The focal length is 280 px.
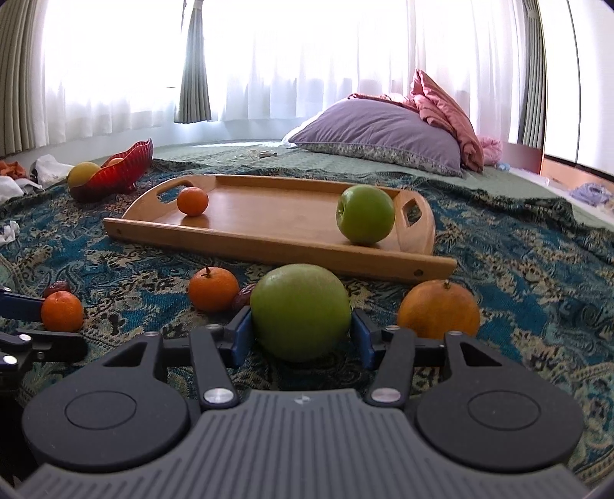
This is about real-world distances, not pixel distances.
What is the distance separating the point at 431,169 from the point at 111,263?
874 millimetres

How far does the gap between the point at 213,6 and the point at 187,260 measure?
6.742 feet

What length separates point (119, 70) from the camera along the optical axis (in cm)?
107.8

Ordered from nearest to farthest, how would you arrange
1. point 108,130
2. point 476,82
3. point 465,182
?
1. point 465,182
2. point 108,130
3. point 476,82

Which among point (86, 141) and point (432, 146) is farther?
point (86, 141)

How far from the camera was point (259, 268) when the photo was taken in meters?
0.24

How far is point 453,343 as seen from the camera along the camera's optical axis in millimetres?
78

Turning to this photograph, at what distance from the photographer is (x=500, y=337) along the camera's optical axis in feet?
0.49

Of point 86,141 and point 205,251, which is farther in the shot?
point 86,141

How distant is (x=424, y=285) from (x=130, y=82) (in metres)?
1.71

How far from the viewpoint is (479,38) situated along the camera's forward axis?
1133mm

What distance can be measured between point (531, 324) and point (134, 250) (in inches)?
14.42

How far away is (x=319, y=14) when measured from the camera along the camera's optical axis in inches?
52.83

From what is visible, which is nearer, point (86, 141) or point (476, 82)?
point (86, 141)

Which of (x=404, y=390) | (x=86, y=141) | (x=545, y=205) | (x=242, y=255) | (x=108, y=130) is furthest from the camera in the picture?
(x=108, y=130)

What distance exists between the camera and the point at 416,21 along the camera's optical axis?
120.9cm

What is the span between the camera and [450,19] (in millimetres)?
1138

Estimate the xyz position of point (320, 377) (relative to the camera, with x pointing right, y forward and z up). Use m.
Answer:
(0.009, 0.134, -0.068)

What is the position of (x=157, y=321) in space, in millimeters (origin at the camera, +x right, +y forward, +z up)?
(-97, 168, -51)

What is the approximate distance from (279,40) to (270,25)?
5.41 inches

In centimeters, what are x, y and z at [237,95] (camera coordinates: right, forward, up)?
(-43.0, 166.5, 97.8)

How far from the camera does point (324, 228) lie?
312 mm

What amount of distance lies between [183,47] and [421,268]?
1.95 meters
